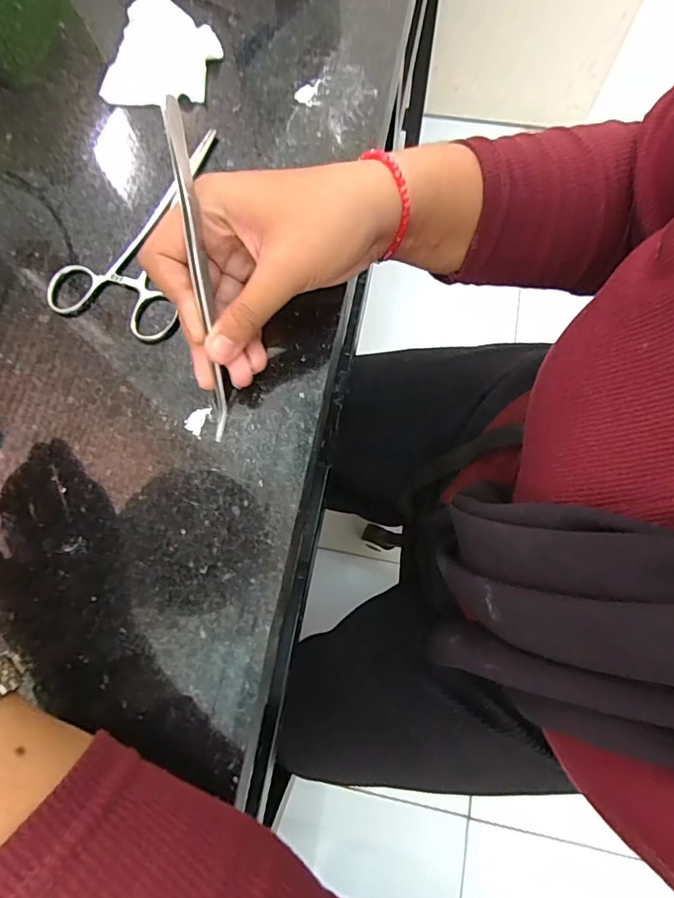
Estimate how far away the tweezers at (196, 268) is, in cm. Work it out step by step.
Opposite edges: (168, 94), (224, 431)
Real size across the line of sight ≈ 15.9 cm
Size in pixels = √((224 − 168)² + (431 − 94)²) = 342 px
Focal length ≈ 480 px
Distance from the camera = focal length × real size ÷ size in pixels = 480 × 15.9 ÷ 342 = 22.3 cm
